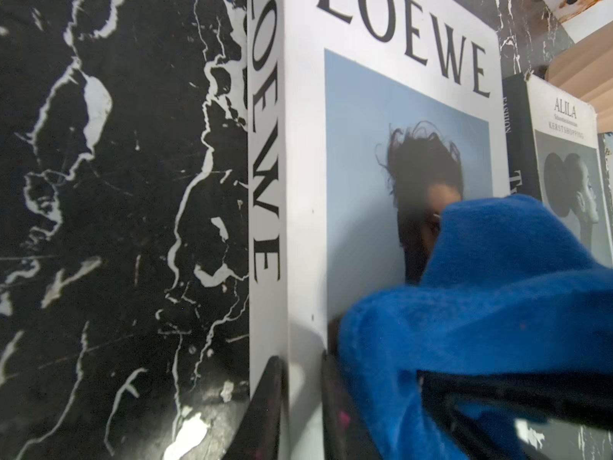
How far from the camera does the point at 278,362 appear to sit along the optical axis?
0.091m

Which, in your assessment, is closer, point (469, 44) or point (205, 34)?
point (205, 34)

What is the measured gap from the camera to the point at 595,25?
0.438 metres

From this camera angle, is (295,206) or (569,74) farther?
(569,74)

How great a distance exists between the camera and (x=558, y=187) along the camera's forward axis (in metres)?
0.213

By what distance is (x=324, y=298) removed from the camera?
10.3 cm

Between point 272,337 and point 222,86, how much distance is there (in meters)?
0.106

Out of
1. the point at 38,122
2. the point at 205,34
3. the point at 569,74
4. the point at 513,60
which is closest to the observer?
the point at 38,122

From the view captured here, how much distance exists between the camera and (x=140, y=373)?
96 millimetres

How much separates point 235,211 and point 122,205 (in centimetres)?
4.3

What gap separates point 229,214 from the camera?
116 millimetres

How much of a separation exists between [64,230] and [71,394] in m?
0.052

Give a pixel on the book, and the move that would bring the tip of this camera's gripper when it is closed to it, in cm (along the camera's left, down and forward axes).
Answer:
[360, 119], offset (-2.5, -9.6, 2.1)

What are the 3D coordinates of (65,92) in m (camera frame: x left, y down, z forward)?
(0.086, -0.046, 0.090)

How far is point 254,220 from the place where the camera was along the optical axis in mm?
115

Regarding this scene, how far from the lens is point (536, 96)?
0.664ft

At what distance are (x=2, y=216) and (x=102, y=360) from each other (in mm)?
54

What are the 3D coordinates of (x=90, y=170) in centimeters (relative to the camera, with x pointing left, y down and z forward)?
(7.9, -2.0, 9.2)
